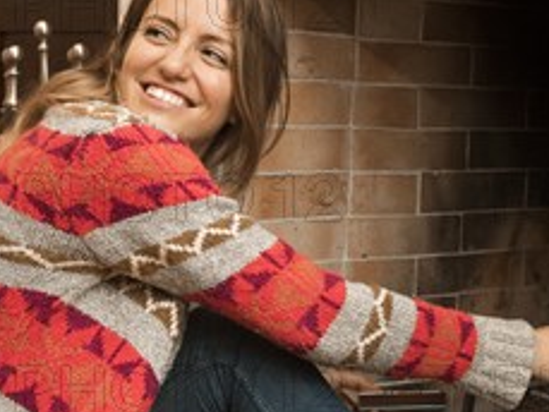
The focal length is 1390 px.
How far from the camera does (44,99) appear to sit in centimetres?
150

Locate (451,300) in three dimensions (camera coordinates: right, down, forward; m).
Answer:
(0.28, 0.15, 2.17)

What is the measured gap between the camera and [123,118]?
4.49 ft

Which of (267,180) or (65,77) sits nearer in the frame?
(65,77)

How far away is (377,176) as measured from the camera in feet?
6.72

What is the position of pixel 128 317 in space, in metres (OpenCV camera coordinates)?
(-0.15, 0.11, 1.40)

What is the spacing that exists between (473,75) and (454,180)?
0.17m

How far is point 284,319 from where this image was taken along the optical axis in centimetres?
134

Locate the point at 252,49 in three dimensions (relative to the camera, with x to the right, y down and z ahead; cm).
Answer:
(-2, -17, 154)

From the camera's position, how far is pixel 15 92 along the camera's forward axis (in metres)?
2.10

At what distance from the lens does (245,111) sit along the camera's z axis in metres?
1.55

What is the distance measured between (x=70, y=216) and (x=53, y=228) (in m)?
0.03

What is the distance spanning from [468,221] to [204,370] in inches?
33.1

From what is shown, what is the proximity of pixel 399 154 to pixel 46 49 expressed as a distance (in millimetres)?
546

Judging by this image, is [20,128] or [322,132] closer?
[20,128]

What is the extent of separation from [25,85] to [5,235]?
2.47ft

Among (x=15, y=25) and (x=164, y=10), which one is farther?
(x=15, y=25)

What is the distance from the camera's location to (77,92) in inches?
59.6

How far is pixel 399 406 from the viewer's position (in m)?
1.95

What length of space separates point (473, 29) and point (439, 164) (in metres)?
0.22

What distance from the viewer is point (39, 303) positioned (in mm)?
1391
